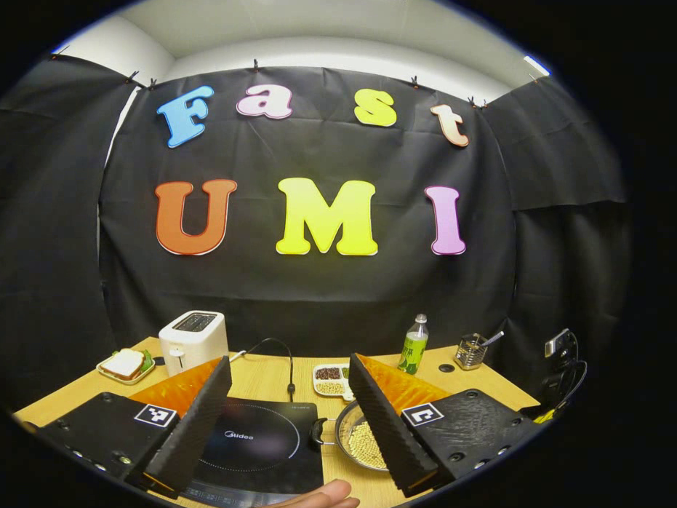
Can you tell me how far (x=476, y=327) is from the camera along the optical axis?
760 millimetres

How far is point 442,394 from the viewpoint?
0.09 metres

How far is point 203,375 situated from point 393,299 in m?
0.71

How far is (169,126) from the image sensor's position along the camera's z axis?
0.60 m

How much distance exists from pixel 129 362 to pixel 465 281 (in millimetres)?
1083

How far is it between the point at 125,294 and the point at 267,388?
642 mm

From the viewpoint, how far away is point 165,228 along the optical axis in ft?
2.00

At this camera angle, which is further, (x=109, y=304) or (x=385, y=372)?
(x=109, y=304)

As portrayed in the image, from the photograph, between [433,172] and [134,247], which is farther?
[433,172]

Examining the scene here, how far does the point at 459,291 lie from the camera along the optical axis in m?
0.79

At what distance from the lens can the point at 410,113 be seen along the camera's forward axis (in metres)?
0.80

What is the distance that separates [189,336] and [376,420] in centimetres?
43.4

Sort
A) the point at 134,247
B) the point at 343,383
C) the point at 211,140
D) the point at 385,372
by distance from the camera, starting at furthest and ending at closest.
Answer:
the point at 211,140, the point at 134,247, the point at 343,383, the point at 385,372

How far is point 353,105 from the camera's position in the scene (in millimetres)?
751

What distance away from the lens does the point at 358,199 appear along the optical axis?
0.75m

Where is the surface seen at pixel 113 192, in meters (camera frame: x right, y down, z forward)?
(-0.798, -0.275, 0.518)

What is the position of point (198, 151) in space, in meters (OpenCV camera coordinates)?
(-0.483, -0.435, 0.649)

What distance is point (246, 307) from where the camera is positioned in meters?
0.67

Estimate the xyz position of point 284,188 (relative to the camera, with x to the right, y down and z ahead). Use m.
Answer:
(-0.167, -0.241, 0.711)

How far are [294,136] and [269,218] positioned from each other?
0.36 metres

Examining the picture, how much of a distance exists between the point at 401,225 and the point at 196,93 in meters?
1.05

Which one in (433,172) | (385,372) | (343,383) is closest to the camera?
(385,372)
